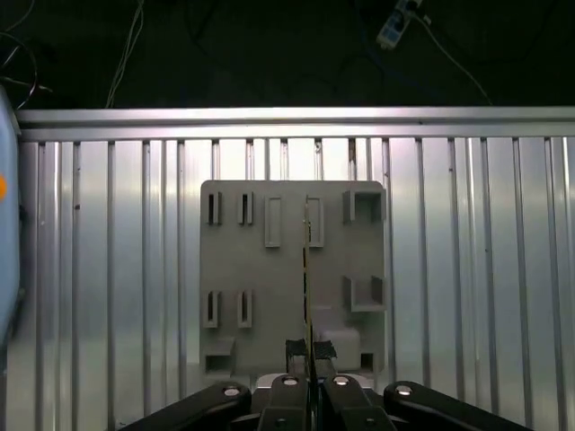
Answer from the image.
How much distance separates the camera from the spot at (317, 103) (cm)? 126.3 cm.
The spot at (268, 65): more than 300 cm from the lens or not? Nope.
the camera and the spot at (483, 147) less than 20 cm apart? Nope.
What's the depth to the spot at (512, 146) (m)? 0.424 m.
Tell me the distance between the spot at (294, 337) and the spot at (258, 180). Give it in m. 0.180 m.
